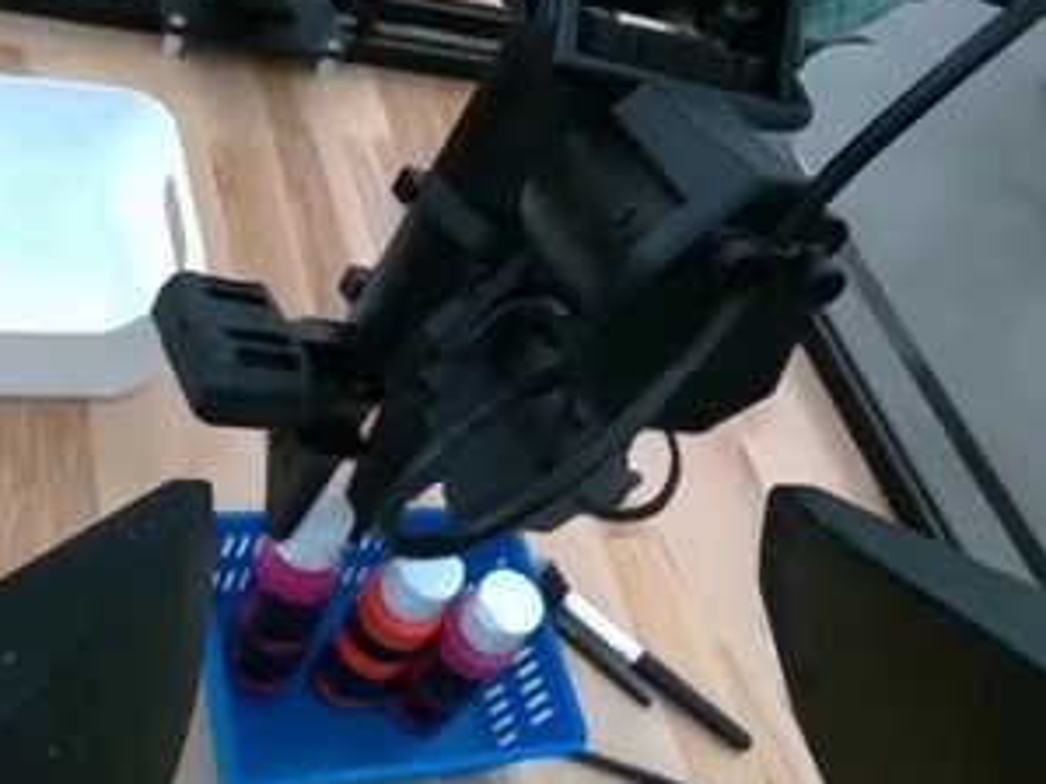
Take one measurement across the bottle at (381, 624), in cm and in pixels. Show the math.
True span ≈ 3.3 cm
Opposite edges: (353, 607), (425, 650)
Apparent span = √((425 - 353)² + (650 - 607)²) = 84 px
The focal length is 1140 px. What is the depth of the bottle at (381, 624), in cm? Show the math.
Distance from the camera = focal length × true span / apparent span = 1140 × 3.3 / 84 = 44.8 cm
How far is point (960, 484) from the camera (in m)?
2.223
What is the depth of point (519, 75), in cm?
32.3
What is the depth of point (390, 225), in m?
0.707
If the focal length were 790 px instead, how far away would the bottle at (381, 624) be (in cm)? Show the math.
Distance from the camera = focal length × true span / apparent span = 790 × 3.3 / 84 = 31.0 cm
